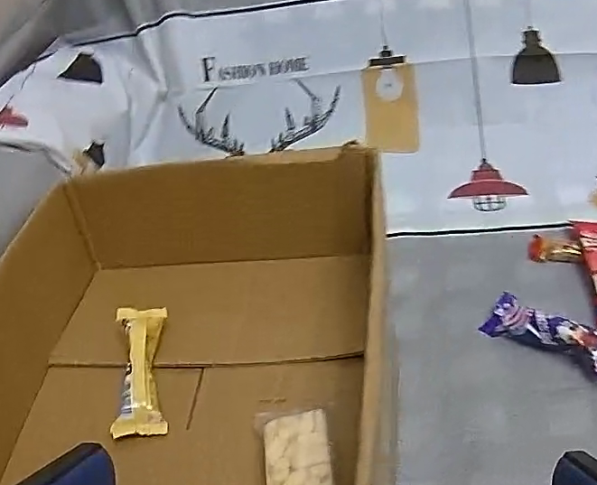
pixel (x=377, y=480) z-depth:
29.9 centimeters.
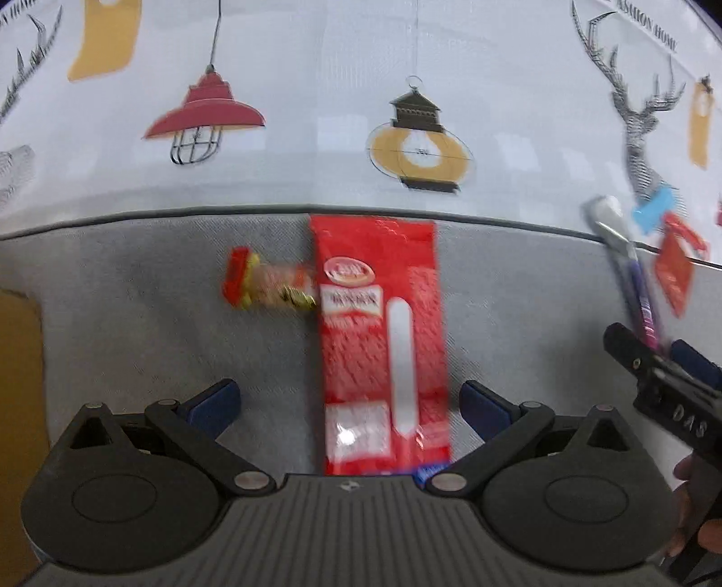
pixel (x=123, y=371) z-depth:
13.5 centimeters.
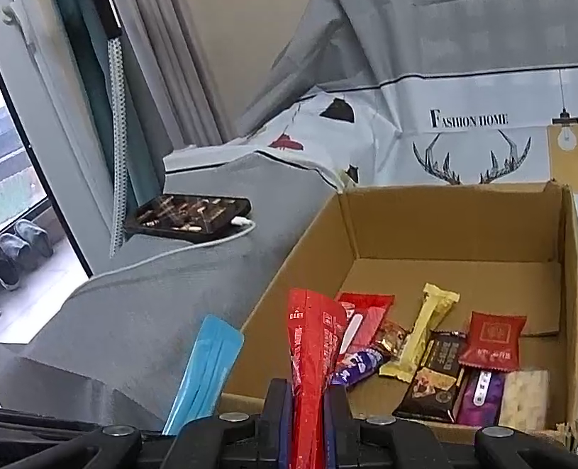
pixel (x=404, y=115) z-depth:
80.8 centimeters.
